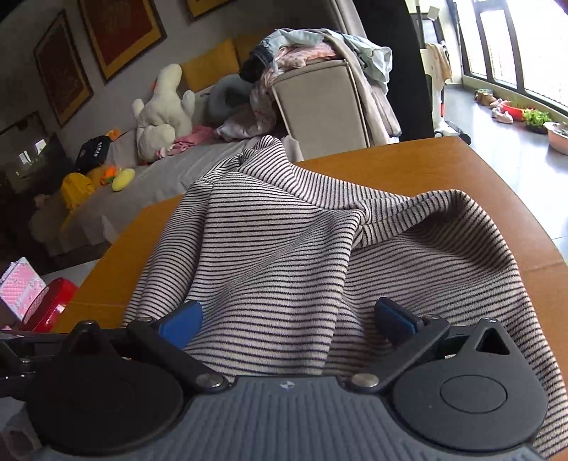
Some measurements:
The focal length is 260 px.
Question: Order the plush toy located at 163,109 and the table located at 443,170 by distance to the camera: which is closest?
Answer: table

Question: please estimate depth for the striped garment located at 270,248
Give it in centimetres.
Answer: 16.8

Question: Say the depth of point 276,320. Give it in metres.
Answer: 0.121

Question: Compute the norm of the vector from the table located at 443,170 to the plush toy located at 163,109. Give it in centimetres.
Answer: 149.9

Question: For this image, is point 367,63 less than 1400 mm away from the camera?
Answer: Yes

